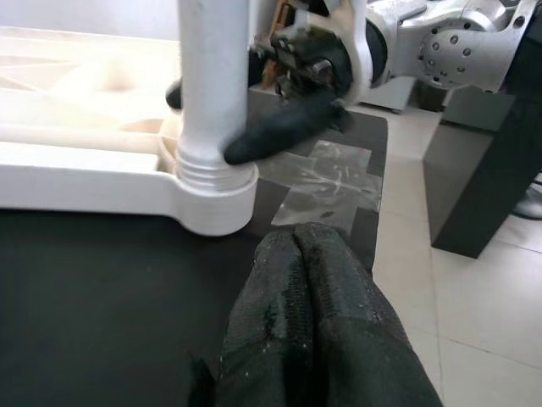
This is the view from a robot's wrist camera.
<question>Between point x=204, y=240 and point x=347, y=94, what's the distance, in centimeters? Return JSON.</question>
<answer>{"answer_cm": 15.8}</answer>
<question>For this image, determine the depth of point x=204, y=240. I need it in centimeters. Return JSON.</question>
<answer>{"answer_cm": 28.6}</answer>
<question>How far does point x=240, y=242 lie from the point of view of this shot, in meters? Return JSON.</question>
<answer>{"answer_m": 0.287}</answer>
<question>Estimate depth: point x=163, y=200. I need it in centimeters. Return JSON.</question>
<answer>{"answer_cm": 26.8}</answer>
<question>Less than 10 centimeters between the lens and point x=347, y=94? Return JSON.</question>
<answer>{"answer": false}</answer>
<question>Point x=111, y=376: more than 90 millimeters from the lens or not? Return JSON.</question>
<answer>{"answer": true}</answer>
